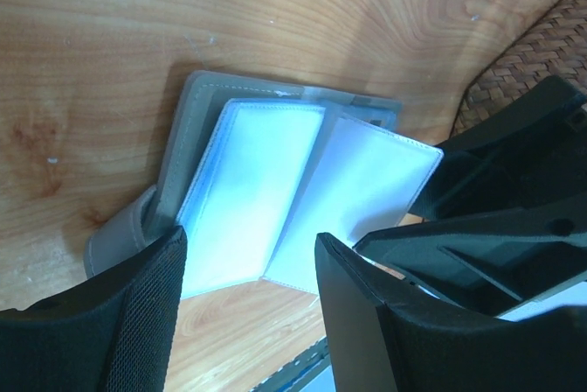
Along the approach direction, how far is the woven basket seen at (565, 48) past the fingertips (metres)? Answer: 0.201 m
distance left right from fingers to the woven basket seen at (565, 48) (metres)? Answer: right by 0.250 m
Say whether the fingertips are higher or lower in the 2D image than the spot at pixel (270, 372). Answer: higher
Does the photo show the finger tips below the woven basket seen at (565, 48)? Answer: yes
